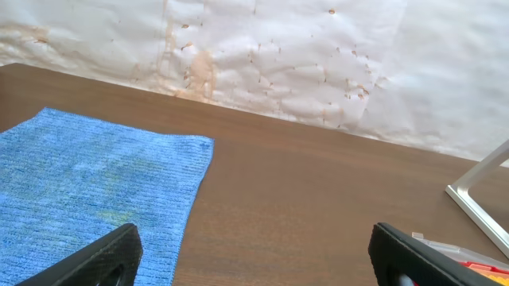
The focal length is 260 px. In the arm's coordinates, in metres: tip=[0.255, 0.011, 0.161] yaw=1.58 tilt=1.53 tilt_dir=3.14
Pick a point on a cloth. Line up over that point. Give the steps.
Cloth: at (96, 174)
Spot straight below the gripper: below the image
Error right in the image ~ -0.181 m
Error up in the image ~ 0.195 m
Image right, in the arm's axes = (cos(yaw), sin(yaw)) = (cos(1.58), sin(1.58)) = (-0.009, 1.000)
Image up, in the arm's axes = (-sin(yaw), cos(yaw)) = (-1.000, -0.009)
Move = error right * image right + error up * image up = -0.181 * (-0.009, 1.000) + 0.195 * (-1.000, -0.009) = (-0.193, -0.183) m
New position = tip + move = (0.255, 0.011) + (-0.193, -0.183) = (0.062, -0.172) m
Distance to move = sqrt((-0.193)**2 + (-0.183)**2) = 0.266 m
Lined up before moving (within 0.02 m)? 0.266 >= 0.02, so no
